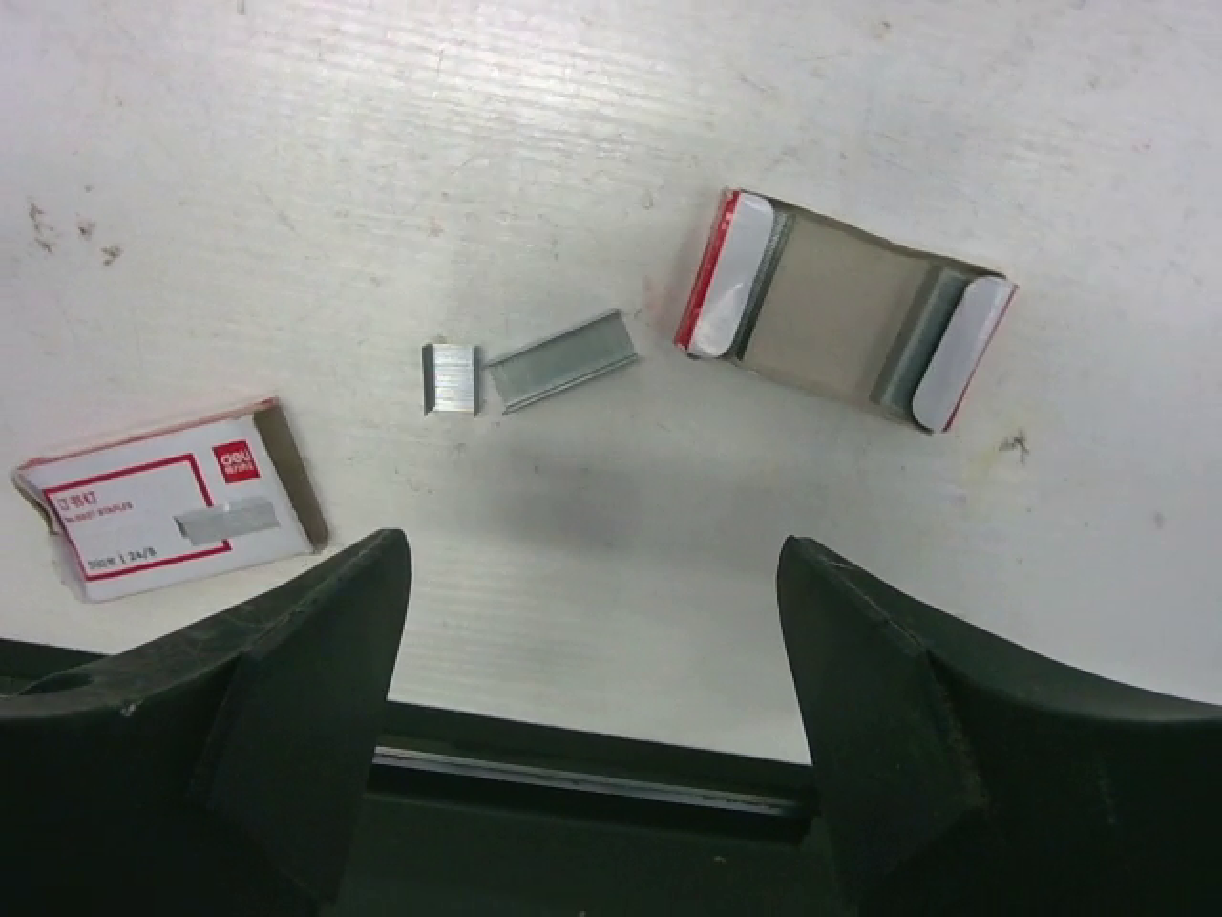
As the crow flies, the longer staple strip at pixel (558, 362) to the red-and-white staple box sleeve at pixel (168, 501) is 4.1in.
The real-world width of the red-and-white staple box sleeve is close to 1.6in.
The length of the red-and-white staple box sleeve is about 2.6in.
The picture puts the red-and-white staple box sleeve at a depth of 7.3in.
